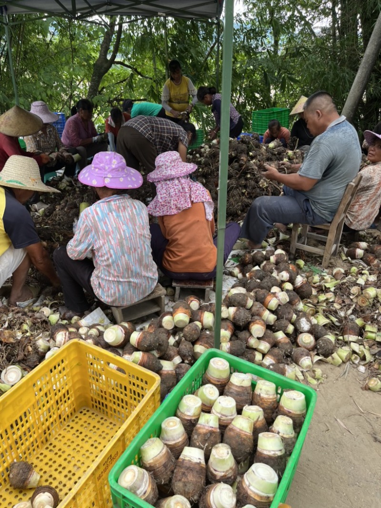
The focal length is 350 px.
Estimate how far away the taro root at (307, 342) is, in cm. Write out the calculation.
Edges: (297, 337), (315, 344)
Physical span ≈ 16.0 cm
Span in pixels = √((315 − 297)² + (344 − 337)²) = 19 px
Distance = focal length × physical span / span in pixels = 350 × 16.0 / 19 = 294.7 cm
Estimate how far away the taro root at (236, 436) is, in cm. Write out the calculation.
Edges: (238, 415), (238, 463)
Physical span ≈ 21.8 cm
Span in pixels = 463 − 415 = 48 px
Distance = focal length × physical span / span in pixels = 350 × 21.8 / 48 = 159.0 cm
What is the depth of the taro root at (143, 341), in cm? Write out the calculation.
Edges: (129, 341), (157, 341)
Physical span ≈ 19.3 cm
Span in pixels = 157 − 129 = 28 px
Distance = focal length × physical span / span in pixels = 350 × 19.3 / 28 = 241.2 cm
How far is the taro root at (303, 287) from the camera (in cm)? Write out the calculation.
Edges: (295, 278), (309, 297)
Physical span ≈ 23.2 cm
Span in pixels = √((309 − 295)² + (297 − 278)²) = 24 px
Distance = focal length × physical span / span in pixels = 350 × 23.2 / 24 = 338.3 cm
